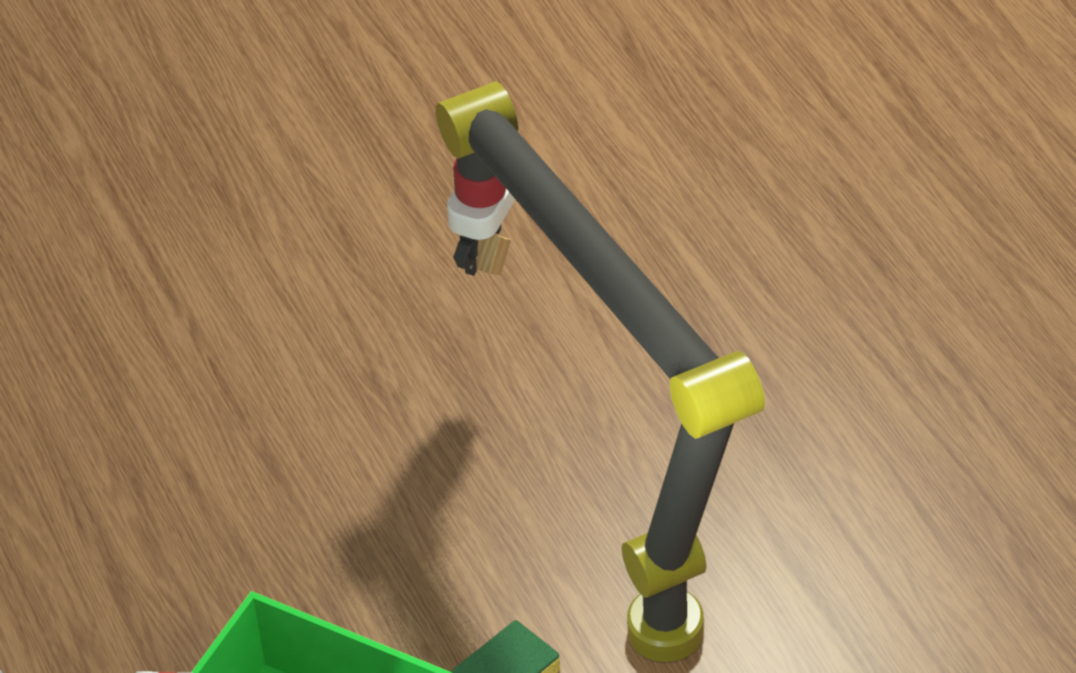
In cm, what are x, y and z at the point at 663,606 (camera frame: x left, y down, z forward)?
(-13.4, 28.8, 339.8)

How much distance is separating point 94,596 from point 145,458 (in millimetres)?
204

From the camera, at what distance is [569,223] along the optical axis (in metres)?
3.222

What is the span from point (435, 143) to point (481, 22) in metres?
0.233

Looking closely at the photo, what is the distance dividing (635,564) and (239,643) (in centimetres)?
43.1

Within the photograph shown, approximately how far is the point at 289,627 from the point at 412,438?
0.372m

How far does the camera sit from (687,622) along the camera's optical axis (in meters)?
3.437

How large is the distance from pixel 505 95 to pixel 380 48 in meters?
0.769

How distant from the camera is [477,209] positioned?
137.25 inches

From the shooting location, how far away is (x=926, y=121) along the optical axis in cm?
400.2

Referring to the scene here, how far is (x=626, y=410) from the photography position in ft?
12.122

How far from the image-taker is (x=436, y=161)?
157.15 inches

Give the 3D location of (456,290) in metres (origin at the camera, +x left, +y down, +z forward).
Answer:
(0.098, -0.055, 3.838)

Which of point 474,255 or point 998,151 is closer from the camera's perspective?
point 474,255

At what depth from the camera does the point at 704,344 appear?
10.034 ft

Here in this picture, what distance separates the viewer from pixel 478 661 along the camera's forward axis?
342.1 cm

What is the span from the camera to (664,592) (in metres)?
3.381

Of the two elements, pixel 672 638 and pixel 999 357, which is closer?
pixel 672 638

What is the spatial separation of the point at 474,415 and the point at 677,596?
42.3cm

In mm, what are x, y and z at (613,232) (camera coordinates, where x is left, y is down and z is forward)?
(-92, -127, 3893)
